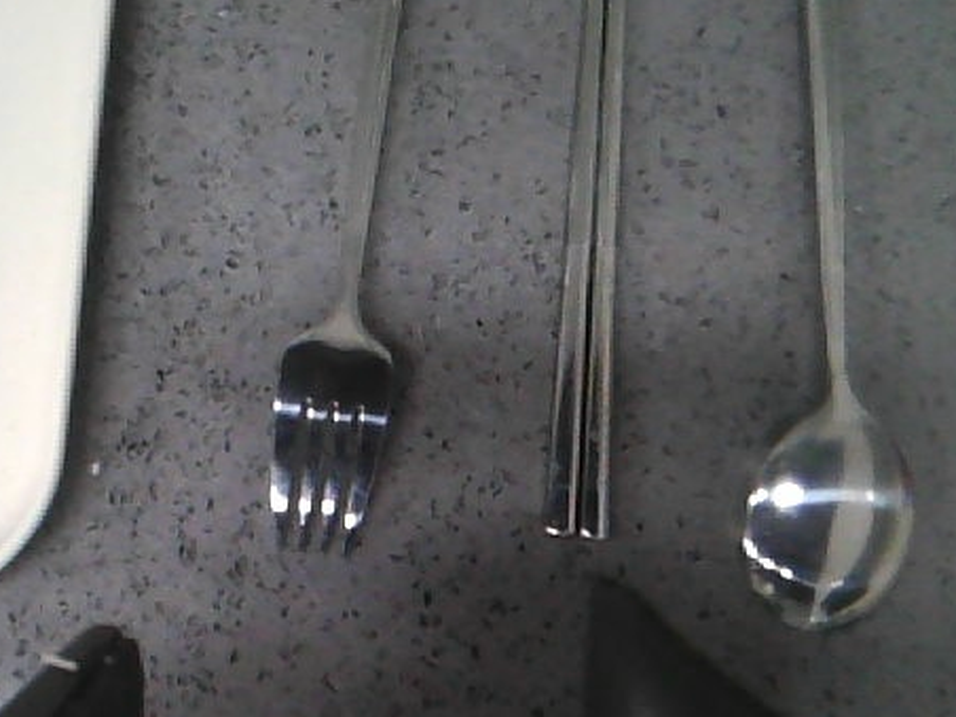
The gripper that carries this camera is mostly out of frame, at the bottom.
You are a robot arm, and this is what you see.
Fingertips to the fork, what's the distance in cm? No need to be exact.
The Euclidean distance from the gripper fingertips to the fork is 11 cm.
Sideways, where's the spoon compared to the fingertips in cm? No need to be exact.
The lateral move that lines the hand up with the spoon is 10 cm right.
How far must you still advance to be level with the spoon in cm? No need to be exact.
The remaining forward travel before the fingers are even with the spoon is 11 cm.
